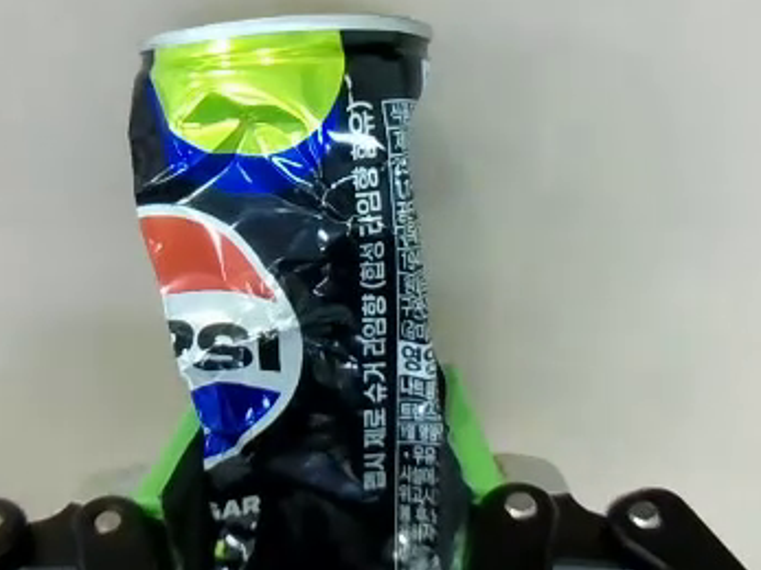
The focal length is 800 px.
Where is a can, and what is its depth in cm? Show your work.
Position in the image: (270, 121)
Edge pixels: (170, 333), (429, 323)
Size in the image = sqrt((429 - 170)^2 + (333 - 323)^2) = 259 px
Actual size: about 4.2 cm
Depth = focal length * actual size / size in the image = 800 * 4.2 / 259 = 13.0 cm
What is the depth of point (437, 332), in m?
0.18
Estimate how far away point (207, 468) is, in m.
0.12
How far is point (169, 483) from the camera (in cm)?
11.5
